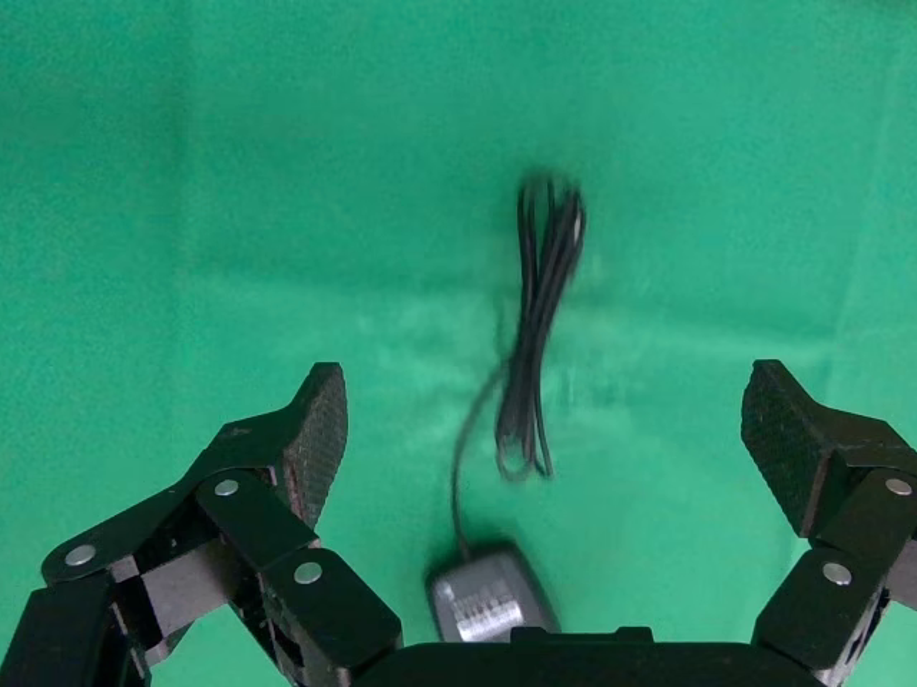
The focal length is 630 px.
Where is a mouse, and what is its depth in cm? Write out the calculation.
Position in the image: (490, 597)
Edge pixels: (434, 616), (537, 587)
Size in the image = sqrt((537 - 434)^2 + (616 - 587)^2) = 107 px
Physical size: about 5.0 cm
Depth = focal length * physical size / size in the image = 630 * 5.0 / 107 = 29.4 cm
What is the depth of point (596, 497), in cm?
31.4
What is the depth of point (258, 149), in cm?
26.3
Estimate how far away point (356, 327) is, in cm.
28.1
